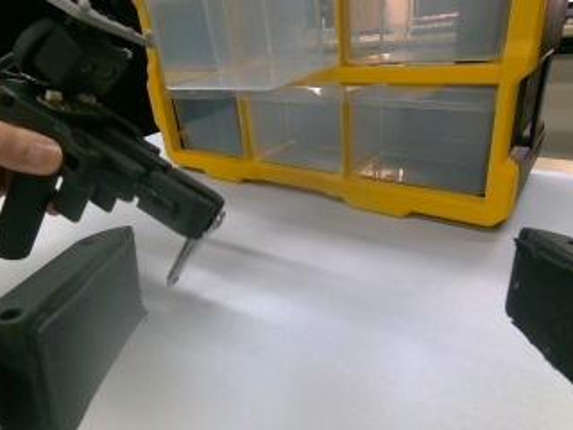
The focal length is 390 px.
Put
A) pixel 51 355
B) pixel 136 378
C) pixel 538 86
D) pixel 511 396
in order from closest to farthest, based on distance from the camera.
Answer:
pixel 51 355 → pixel 511 396 → pixel 136 378 → pixel 538 86

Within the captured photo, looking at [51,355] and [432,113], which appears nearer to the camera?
[51,355]

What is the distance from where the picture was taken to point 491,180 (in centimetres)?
27.4

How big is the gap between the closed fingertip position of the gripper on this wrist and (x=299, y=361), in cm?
11.4

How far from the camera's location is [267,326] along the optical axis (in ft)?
0.747

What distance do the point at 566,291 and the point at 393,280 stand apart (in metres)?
0.186

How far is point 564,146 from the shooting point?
1033mm

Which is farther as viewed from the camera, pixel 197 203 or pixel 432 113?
pixel 432 113

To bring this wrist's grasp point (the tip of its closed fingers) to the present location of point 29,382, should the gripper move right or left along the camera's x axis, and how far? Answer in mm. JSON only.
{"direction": "left", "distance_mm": 47}

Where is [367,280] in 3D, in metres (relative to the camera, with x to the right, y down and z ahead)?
(0.053, 0.043, 0.256)

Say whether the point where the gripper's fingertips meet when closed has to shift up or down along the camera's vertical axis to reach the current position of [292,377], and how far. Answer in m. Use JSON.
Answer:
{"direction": "down", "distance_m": 0.074}

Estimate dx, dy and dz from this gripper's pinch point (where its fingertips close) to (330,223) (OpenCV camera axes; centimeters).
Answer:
(2.9, 0.0, 21.9)

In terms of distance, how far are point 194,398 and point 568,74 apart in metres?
1.258

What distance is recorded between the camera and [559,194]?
0.332m

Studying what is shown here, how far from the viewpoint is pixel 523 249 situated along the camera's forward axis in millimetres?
81

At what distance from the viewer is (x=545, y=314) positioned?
0.076 m

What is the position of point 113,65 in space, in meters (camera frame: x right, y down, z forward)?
(-0.108, -0.094, 0.243)

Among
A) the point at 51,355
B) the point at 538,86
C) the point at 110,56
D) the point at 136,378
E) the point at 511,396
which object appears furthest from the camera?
the point at 538,86

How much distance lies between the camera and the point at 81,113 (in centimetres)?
22.6

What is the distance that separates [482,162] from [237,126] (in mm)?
248

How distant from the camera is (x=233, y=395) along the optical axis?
188 millimetres

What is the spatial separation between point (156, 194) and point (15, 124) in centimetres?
7.9

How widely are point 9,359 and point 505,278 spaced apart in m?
0.258

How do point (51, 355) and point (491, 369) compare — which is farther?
point (491, 369)

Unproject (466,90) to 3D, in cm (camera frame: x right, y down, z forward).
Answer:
(12.3, -8.5, 26.6)

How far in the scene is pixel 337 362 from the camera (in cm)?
19.9

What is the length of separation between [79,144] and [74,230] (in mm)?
203
